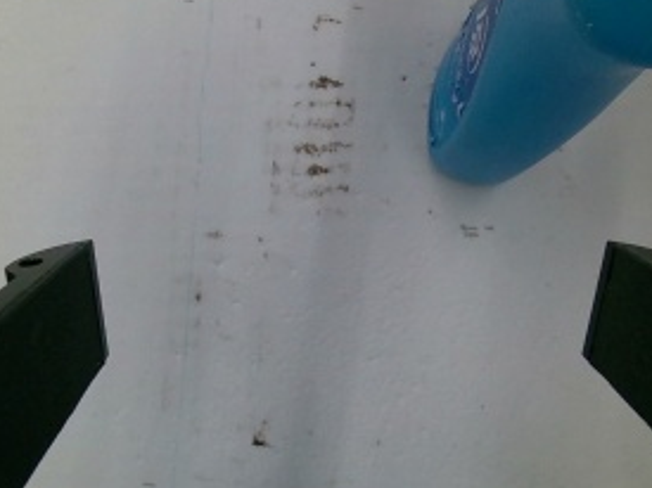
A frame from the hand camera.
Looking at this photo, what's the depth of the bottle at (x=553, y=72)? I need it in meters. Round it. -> 0.14 meters
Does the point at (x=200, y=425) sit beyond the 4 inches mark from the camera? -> Yes
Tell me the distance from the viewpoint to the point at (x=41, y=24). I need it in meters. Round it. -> 0.26 meters
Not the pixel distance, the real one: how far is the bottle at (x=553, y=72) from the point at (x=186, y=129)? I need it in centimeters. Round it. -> 18 centimeters
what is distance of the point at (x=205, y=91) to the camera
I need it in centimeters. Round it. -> 26 centimeters
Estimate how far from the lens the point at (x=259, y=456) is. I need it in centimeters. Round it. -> 24 centimeters
